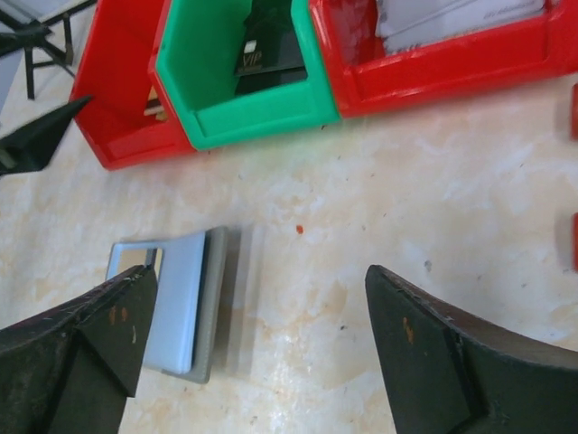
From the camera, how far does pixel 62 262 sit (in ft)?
1.34

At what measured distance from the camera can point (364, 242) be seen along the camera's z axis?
0.792 feet

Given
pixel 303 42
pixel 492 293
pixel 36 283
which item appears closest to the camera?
pixel 492 293

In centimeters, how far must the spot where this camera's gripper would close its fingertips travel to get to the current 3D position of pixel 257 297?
12.5

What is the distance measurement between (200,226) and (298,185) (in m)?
0.09

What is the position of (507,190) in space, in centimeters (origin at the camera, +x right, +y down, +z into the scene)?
(11.4, -1.4, 21.0)

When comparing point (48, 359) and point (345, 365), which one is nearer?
point (48, 359)

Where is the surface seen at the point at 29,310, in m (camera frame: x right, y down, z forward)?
(-0.290, 0.105, 0.417)

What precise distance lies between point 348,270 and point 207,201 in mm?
140

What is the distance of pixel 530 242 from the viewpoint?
19.7 centimetres

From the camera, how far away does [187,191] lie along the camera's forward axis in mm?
339

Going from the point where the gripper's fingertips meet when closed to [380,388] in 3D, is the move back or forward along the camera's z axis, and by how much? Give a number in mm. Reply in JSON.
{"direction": "forward", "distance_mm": 63}

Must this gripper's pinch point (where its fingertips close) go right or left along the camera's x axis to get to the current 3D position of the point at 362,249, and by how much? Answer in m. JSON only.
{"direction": "right", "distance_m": 0.056}

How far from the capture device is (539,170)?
205 mm

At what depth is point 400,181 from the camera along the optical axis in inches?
9.51

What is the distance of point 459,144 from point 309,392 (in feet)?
0.56

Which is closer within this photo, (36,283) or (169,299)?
(169,299)

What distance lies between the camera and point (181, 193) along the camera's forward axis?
1.121 ft

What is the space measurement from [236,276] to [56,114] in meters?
0.19

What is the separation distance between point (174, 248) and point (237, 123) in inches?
4.20

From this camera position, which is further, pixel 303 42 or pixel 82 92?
pixel 82 92

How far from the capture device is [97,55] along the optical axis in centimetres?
35.6

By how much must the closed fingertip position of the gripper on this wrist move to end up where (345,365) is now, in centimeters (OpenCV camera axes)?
(4.4, 6.4, 7.7)

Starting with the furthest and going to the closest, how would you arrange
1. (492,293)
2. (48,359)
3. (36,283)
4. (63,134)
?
(36,283) → (63,134) → (492,293) → (48,359)

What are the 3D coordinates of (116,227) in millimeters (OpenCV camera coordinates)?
(-171, 10, 377)

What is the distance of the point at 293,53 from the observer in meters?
0.30

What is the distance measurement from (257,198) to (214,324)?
0.10 metres
